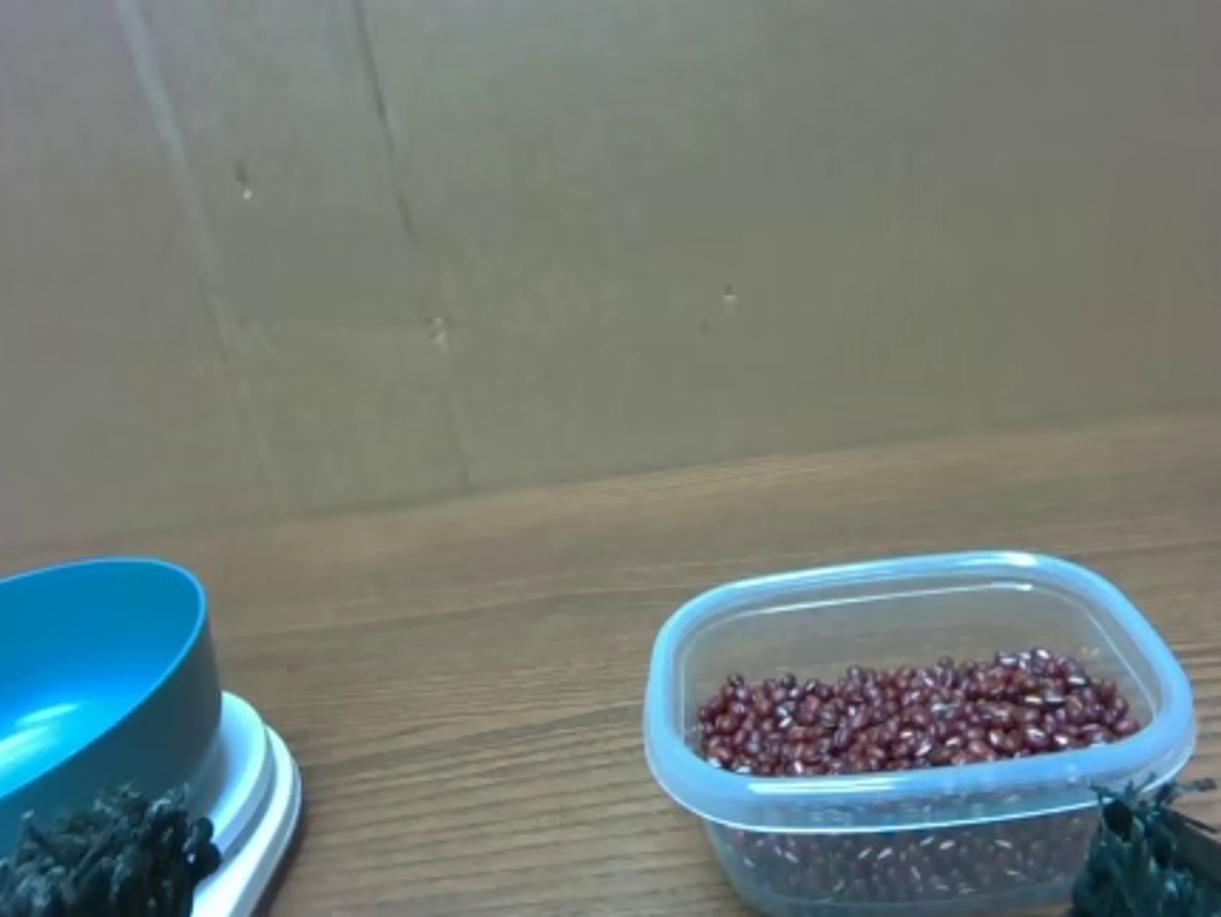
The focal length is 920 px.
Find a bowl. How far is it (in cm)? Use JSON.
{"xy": [938, 841], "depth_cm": 25.7}
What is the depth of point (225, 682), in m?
0.48
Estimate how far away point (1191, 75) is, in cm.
52.1
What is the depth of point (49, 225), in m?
0.59
